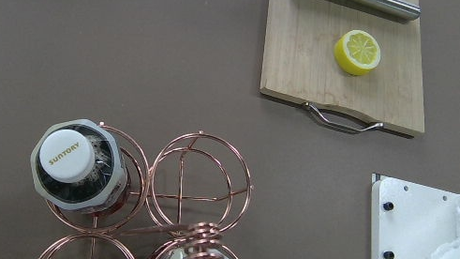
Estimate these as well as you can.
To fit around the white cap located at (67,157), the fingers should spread 1.5 inches.
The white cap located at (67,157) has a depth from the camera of 11.5 inches.
